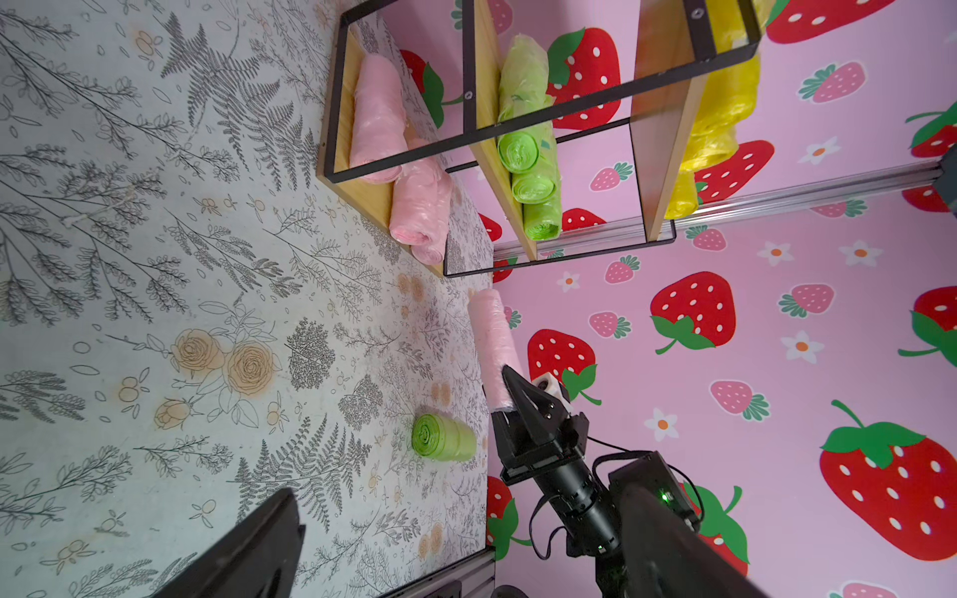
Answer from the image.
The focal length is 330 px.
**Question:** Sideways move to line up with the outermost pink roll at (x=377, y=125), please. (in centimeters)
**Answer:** left: 9.7

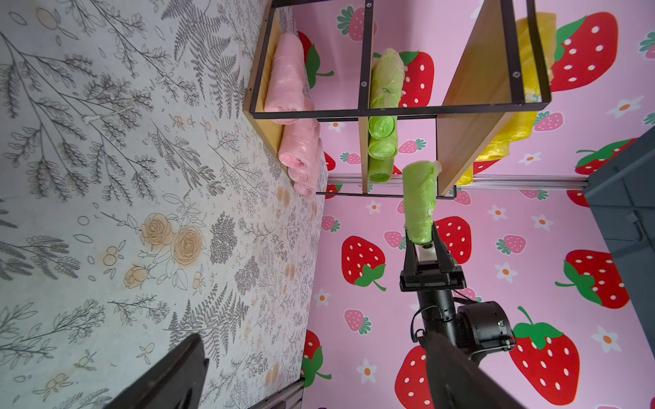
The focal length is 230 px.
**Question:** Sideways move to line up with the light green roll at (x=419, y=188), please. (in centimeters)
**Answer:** right: 15.1

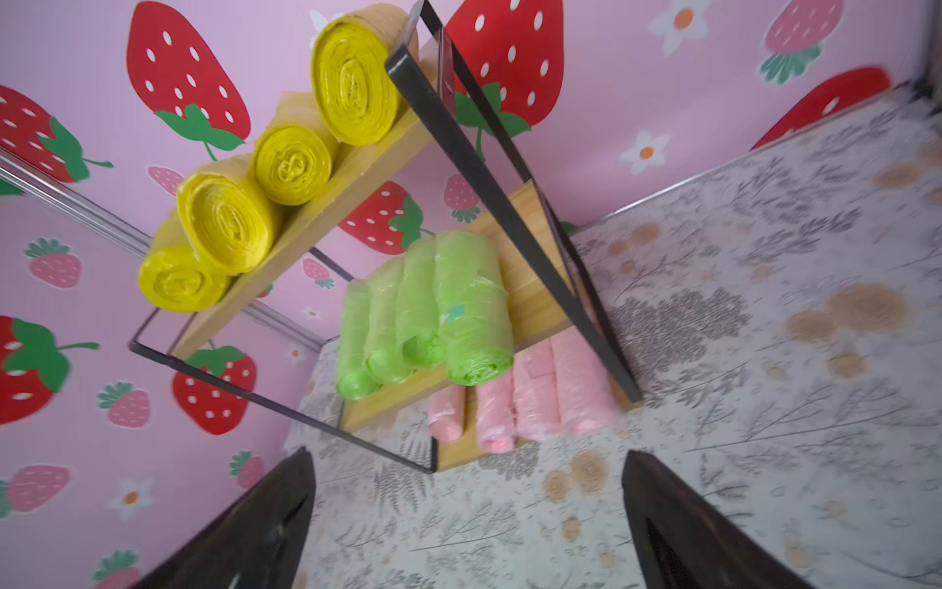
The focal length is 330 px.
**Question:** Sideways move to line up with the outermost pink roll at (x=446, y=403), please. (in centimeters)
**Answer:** left: 2.7

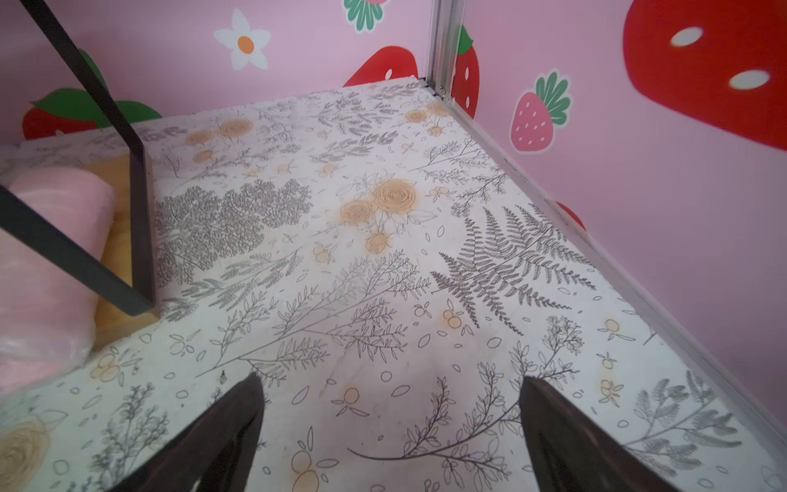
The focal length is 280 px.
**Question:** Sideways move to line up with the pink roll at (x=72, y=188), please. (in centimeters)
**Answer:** left: 22.3

